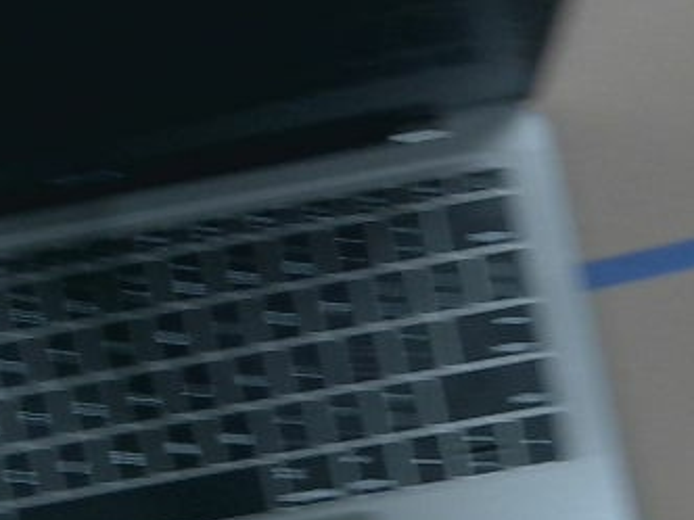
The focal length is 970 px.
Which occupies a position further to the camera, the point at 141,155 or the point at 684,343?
the point at 684,343

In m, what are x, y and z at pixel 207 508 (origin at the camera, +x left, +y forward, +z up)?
(0.048, 0.325, -0.085)

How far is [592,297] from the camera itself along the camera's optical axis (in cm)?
34.4

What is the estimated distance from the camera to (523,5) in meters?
0.257

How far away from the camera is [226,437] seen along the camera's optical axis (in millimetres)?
325

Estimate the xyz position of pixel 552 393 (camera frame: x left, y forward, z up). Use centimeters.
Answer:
(-7.1, 33.6, -4.6)

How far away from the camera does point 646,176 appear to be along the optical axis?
0.351 metres

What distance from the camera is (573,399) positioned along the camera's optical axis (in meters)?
0.336

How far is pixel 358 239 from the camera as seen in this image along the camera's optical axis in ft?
1.094

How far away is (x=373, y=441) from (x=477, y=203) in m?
0.090

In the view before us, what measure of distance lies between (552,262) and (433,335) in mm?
50

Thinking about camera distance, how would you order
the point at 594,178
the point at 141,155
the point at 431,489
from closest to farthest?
1. the point at 141,155
2. the point at 431,489
3. the point at 594,178

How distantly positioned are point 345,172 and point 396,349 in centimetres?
6.3

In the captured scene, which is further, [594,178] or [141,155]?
[594,178]

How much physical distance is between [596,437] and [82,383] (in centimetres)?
17.8

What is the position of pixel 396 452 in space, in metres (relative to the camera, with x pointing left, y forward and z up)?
(-0.017, 0.328, -0.066)

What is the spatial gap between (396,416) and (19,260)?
0.140m

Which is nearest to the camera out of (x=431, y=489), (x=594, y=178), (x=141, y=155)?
(x=141, y=155)

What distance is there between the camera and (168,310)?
328 millimetres

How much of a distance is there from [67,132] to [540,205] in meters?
0.162

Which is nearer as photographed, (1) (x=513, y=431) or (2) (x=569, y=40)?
(1) (x=513, y=431)

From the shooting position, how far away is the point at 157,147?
0.982 ft

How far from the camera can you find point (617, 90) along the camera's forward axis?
13.99 inches
